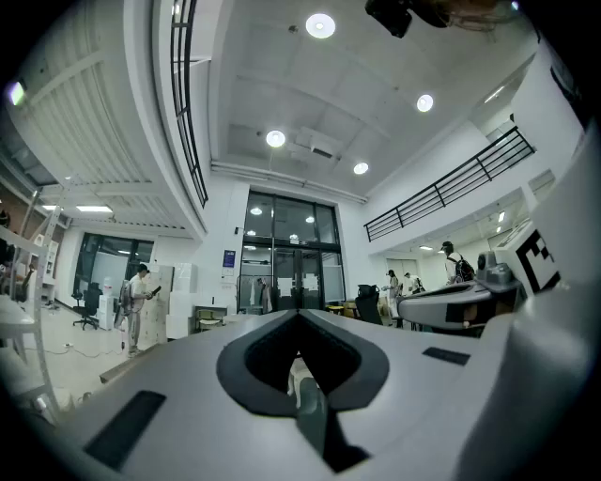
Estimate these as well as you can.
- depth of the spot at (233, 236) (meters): 3.509
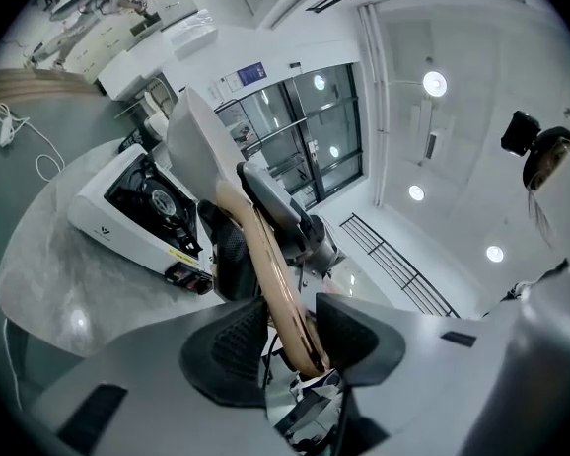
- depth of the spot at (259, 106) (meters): 2.231
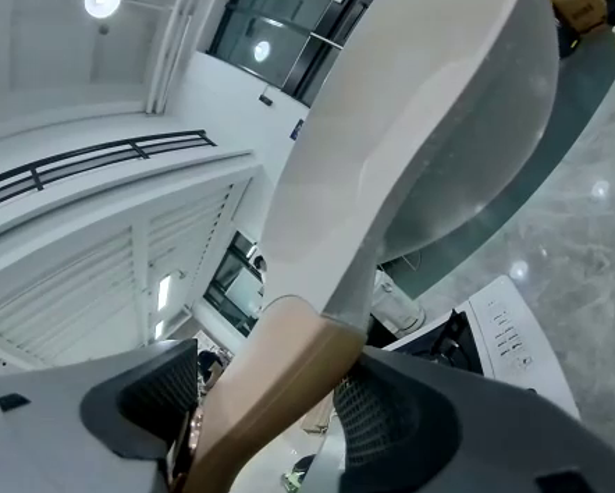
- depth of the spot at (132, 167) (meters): 1.420
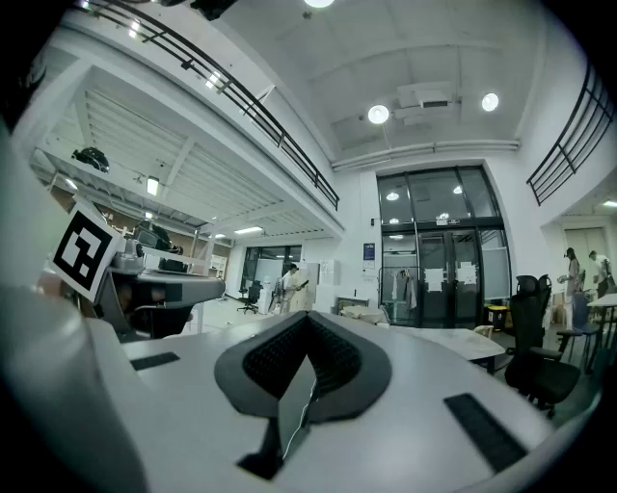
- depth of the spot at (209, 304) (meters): 3.967
